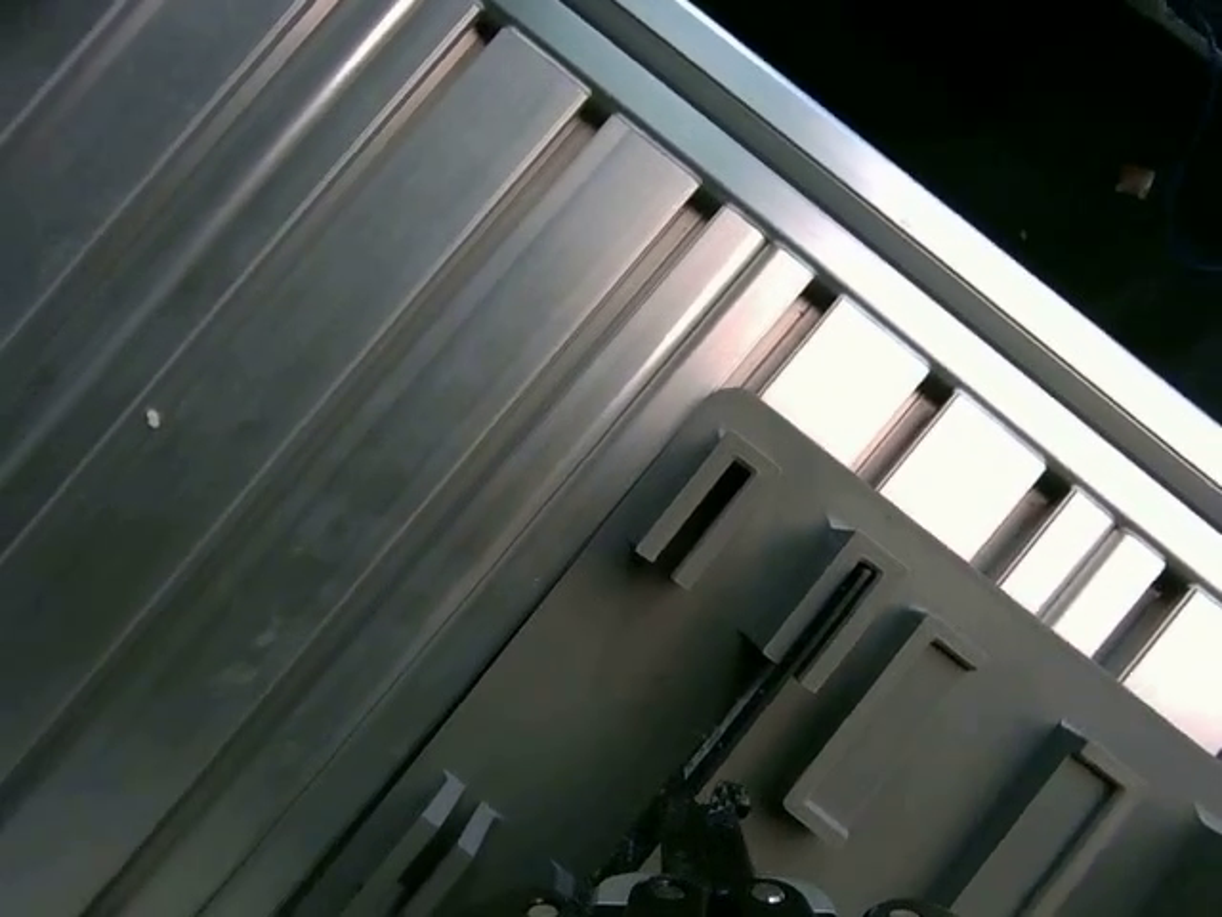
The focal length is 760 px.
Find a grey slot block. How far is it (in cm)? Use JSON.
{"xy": [871, 744], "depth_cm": 19.2}
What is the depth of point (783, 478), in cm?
19.3
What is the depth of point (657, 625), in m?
0.19
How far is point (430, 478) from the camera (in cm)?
19.3
